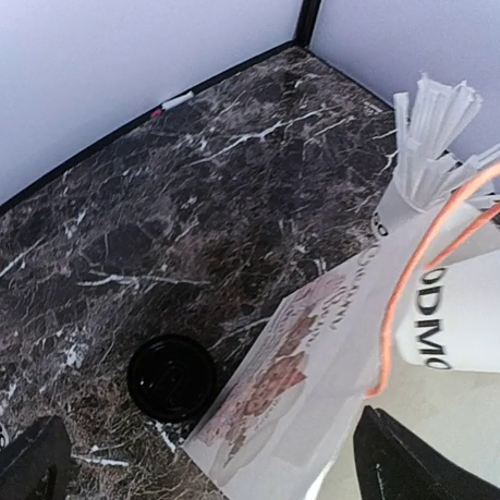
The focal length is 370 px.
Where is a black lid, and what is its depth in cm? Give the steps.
Pixel: (171, 377)
Opposite edges: (127, 378), (215, 378)
Apparent size = 215 − 127 = 88 px
Physical size ≈ 8.6 cm
Distance = focal length × physical size / apparent size = 370 × 8.6 / 88 = 36.2 cm
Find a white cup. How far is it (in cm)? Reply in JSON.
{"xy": [480, 312], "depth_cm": 15.7}
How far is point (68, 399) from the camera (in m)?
0.389
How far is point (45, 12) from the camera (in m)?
0.363
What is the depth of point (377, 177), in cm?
56.1
